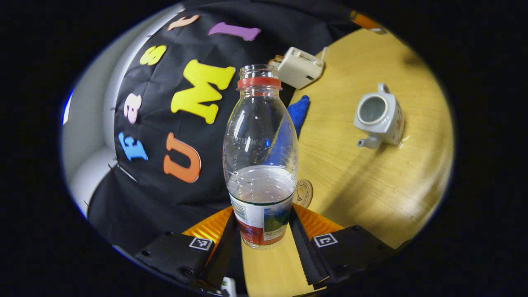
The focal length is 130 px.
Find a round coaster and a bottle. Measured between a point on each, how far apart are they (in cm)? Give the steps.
Round coaster: pixel (303, 193), depth ≈ 28.0 cm
Bottle: pixel (259, 151), depth ≈ 8.3 cm
Gap in the image plane ≈ 14.9 cm
Depth gap = 28.0 − 8.3 = 19.7 cm
Distance = √(gap in the image plane² + depth gap²) = √(14.9² + 19.7²) = 24.7 cm
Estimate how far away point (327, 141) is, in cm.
28.1
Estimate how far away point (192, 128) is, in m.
0.592
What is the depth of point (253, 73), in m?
0.079
